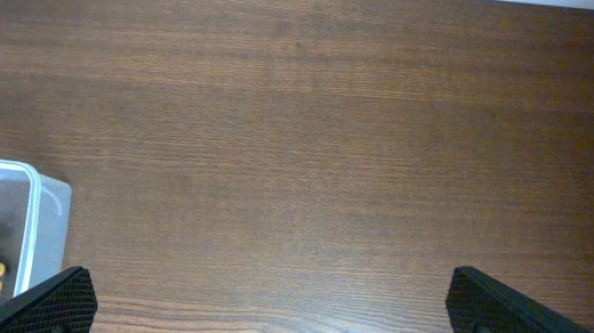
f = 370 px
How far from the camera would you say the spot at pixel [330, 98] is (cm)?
~45.5 cm
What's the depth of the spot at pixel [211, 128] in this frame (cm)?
~42.4 cm
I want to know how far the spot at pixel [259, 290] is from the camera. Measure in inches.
~16.2 in
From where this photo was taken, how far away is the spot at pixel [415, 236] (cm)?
~45.2 cm
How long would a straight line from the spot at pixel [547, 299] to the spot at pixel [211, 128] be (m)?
~0.449 m
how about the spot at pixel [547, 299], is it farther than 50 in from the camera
No
